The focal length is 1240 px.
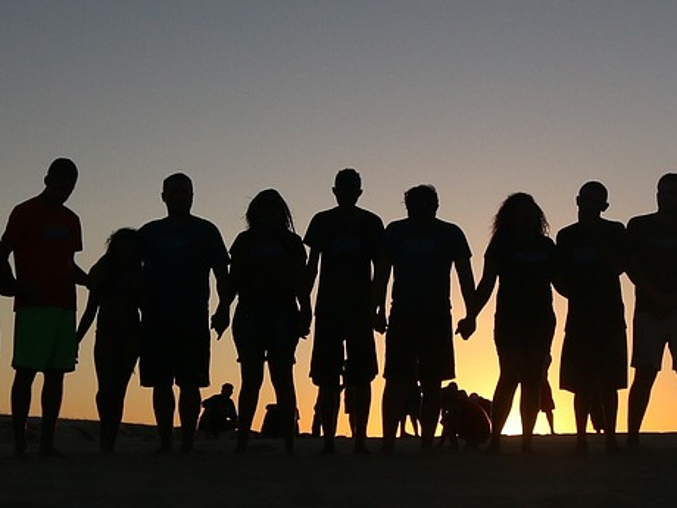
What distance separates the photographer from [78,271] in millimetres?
8990

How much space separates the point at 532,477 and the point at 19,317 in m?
3.81

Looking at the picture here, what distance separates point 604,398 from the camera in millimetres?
9469

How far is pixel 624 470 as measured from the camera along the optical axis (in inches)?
289

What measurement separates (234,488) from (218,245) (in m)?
3.30

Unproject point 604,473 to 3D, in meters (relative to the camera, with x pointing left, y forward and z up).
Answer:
(-1.52, 7.17, -1.25)

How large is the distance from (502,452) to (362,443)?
1.04 meters

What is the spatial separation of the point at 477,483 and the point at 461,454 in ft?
8.23

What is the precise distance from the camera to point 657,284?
9455 millimetres

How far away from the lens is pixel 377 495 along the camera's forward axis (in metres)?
6.11

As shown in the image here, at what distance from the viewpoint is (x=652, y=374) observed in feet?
30.9

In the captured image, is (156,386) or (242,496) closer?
(242,496)

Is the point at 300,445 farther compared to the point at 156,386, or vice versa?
the point at 300,445

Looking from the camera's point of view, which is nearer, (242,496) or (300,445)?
(242,496)

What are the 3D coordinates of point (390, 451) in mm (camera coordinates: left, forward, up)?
(-379, 9074, -1433)

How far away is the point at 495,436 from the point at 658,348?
1.40 m

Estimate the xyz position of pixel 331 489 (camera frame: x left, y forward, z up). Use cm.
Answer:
(3, 633, -119)

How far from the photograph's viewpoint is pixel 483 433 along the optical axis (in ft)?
40.4

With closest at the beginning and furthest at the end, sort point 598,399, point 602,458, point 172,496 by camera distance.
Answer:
point 172,496 < point 602,458 < point 598,399

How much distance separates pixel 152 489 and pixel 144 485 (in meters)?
0.18

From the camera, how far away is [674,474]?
7.08 metres

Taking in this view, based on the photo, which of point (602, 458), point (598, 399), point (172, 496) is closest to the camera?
point (172, 496)

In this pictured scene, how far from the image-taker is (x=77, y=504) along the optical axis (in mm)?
5773
